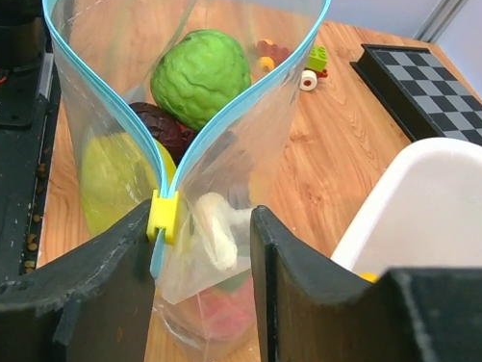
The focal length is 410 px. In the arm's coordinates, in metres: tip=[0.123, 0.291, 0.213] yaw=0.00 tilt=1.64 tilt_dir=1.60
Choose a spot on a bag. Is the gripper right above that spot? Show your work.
Bag: pixel (184, 12)
Spot straight below the gripper: (204, 212)
Error right in the image ≈ -0.017 m
Error up in the image ≈ 0.153 m
Image right, in the arm's axes = (cos(yaw), sin(yaw)) = (cos(0.00), sin(0.00)) = (1.000, 0.000)
Image up, in the arm's axes = (-sin(yaw), cos(yaw)) = (0.000, 1.000)
Move = error right · image right + error up · image up = -0.017 · (1.000, 0.000) + 0.153 · (0.000, 1.000) = (-0.017, 0.153) m
New position = tip + move = (0.123, 0.291) + (-0.017, 0.153) = (0.106, 0.444) m
Length of the move = √((-0.017)² + 0.153²) = 0.154 m
Lined up (within 0.02 m)? 0.154 ≥ 0.02, so no
